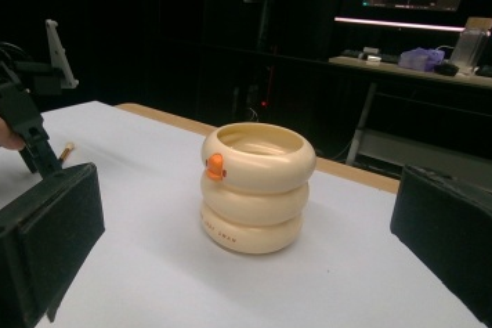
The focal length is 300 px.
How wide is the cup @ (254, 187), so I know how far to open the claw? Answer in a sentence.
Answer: It measures about 96 mm.
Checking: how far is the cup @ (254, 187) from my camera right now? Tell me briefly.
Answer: Looks like 238 mm.
